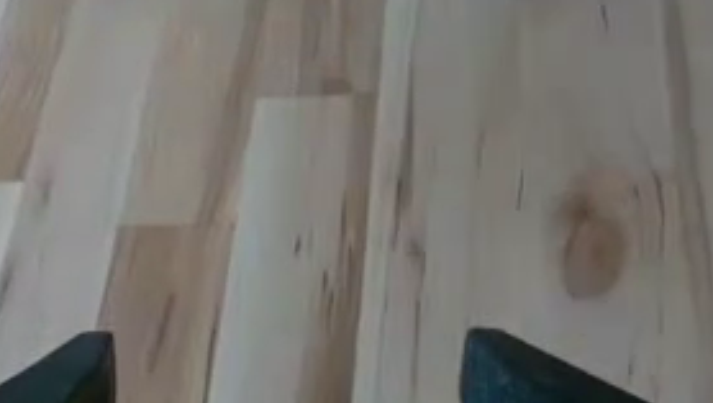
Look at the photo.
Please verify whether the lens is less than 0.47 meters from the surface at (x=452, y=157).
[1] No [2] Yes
[2]

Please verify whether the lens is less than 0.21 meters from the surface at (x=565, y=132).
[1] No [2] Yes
[1]

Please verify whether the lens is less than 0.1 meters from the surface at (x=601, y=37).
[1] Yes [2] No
[2]

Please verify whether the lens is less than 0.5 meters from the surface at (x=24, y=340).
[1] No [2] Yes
[2]

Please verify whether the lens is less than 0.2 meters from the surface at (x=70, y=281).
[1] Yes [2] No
[2]

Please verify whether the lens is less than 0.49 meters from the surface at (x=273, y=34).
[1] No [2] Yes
[2]

